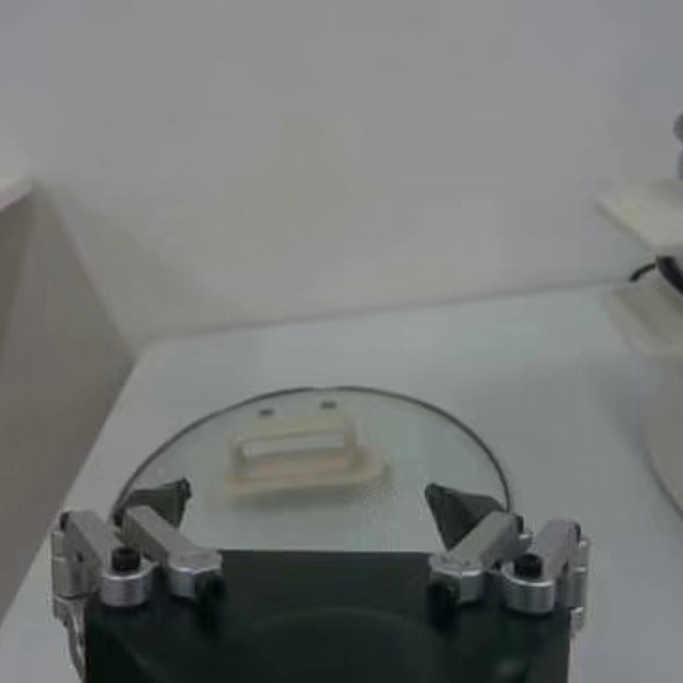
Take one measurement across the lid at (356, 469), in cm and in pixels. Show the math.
Physical size ≈ 27.5 cm
Edge pixels: (140, 469), (500, 469)
Size in the image = 500 - 140 = 360 px
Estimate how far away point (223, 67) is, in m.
0.573
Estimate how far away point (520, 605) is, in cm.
14.4
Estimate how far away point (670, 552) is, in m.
0.347
